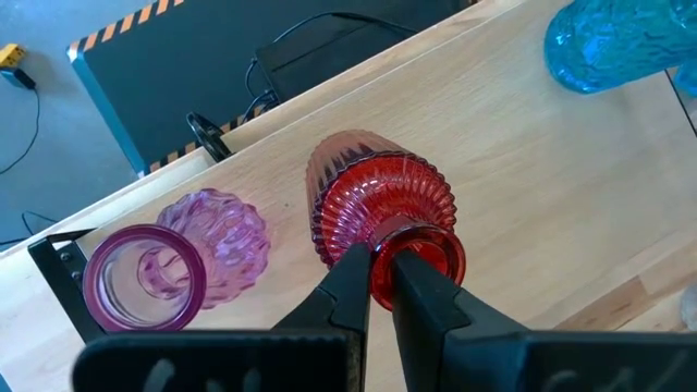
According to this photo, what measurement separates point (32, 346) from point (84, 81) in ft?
3.544

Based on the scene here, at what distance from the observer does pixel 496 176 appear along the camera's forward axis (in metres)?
0.239

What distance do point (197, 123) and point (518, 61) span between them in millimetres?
268

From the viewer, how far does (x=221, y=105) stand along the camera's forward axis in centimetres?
114.3

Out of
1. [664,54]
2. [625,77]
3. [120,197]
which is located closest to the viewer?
[664,54]

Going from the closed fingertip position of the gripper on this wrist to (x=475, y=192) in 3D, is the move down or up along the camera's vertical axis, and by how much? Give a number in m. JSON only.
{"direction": "up", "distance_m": 0.024}

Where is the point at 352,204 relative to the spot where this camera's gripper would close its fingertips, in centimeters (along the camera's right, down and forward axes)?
(-1.0, -1.7, 1.0)

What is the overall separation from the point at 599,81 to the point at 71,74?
4.701 feet

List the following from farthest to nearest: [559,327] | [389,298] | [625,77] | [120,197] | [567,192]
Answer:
1. [559,327]
2. [120,197]
3. [567,192]
4. [625,77]
5. [389,298]

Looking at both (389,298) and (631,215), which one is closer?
(389,298)

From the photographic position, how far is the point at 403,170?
122 millimetres

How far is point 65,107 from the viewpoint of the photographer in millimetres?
1128

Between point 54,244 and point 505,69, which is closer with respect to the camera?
point 54,244

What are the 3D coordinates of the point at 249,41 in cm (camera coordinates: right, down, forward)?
(-32.8, -51.3, 114.5)

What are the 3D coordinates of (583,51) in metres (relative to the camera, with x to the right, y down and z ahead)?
(0.140, -0.089, 0.211)

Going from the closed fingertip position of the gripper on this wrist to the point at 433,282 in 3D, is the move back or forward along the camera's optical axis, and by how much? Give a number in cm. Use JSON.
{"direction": "back", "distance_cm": 3.2}

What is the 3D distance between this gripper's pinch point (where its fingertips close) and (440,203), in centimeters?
3.0

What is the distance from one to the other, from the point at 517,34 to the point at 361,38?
541 millimetres

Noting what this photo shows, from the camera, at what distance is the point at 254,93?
2.773 feet

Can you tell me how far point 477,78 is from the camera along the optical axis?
0.237 meters

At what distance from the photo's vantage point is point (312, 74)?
717 millimetres

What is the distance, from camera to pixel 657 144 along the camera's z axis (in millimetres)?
251

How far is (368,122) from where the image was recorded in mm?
230

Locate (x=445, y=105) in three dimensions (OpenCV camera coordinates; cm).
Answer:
(6.3, -6.3, 23.5)

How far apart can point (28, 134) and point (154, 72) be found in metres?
0.446

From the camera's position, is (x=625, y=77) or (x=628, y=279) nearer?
(x=625, y=77)

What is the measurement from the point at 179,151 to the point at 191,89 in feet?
0.670
